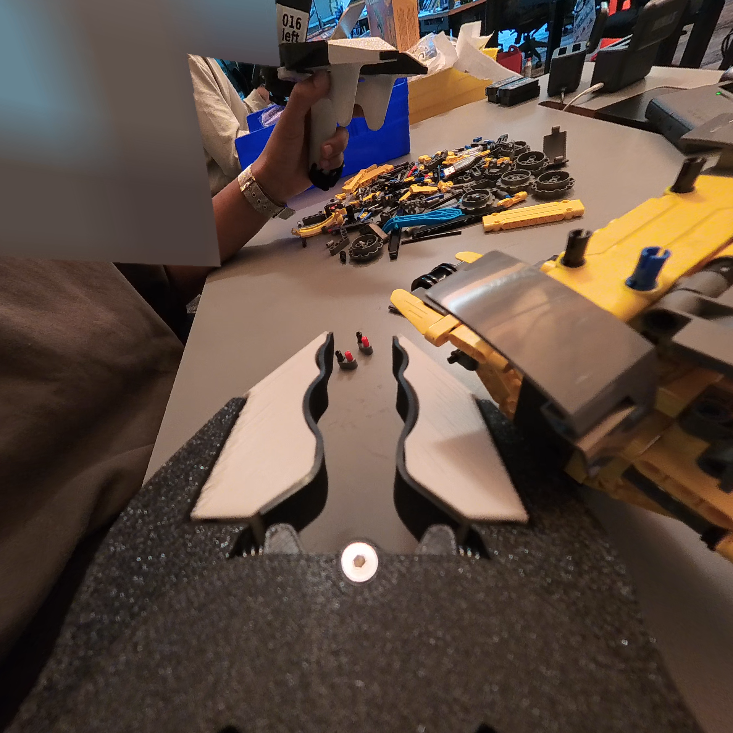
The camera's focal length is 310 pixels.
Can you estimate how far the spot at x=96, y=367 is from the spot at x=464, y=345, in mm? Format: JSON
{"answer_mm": 288}
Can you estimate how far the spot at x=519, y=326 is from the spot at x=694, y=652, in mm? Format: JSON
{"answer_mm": 150}
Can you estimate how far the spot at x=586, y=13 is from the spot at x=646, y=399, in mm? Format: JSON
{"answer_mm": 3839}
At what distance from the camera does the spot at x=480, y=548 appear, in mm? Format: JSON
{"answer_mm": 62}
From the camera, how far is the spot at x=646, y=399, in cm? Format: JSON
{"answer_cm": 6.4}
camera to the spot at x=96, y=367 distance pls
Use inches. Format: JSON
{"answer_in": 9.9}
